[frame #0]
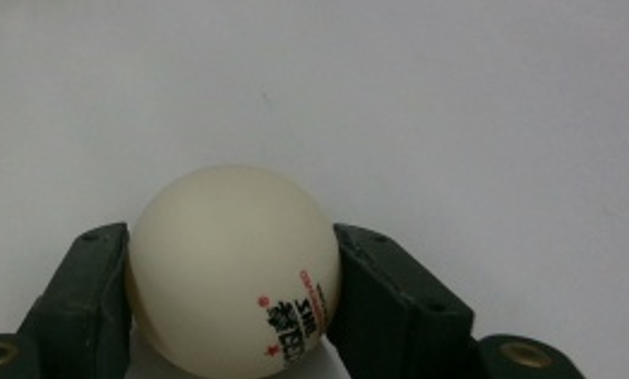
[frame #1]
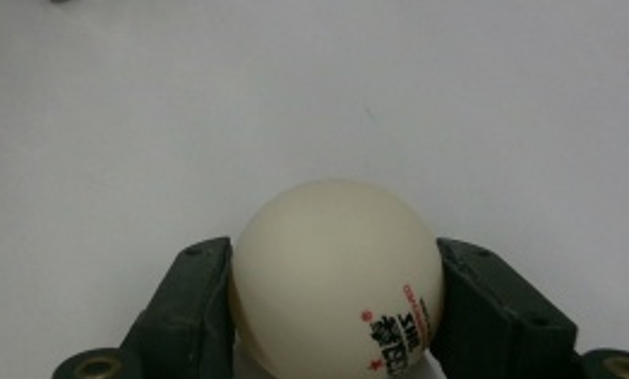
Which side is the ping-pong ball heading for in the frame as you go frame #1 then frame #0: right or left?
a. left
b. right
a
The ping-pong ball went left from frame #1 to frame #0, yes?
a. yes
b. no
a
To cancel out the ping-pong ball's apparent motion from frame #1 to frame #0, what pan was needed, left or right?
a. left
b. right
a
